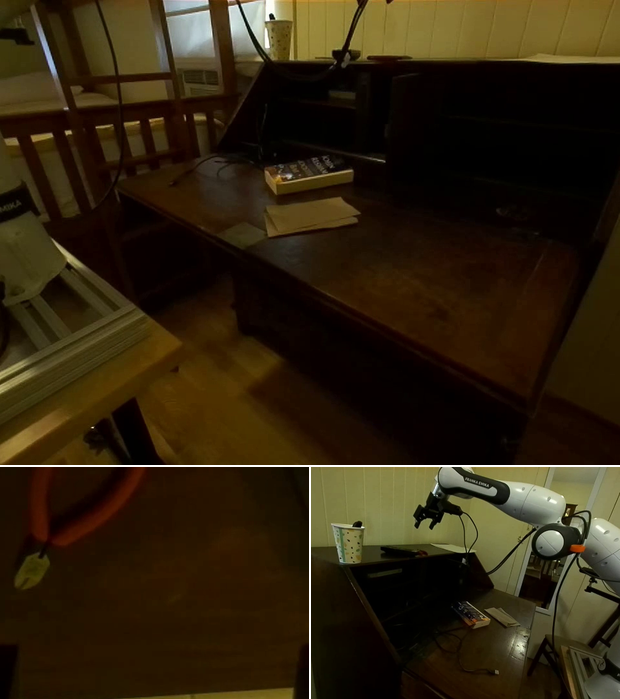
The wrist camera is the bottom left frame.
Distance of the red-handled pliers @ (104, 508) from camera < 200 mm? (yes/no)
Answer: no
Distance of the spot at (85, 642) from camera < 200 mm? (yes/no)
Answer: no
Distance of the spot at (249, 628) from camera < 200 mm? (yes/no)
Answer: no
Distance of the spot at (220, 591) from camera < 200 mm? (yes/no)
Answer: no
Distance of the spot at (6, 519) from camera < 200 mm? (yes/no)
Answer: no
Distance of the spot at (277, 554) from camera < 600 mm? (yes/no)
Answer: yes
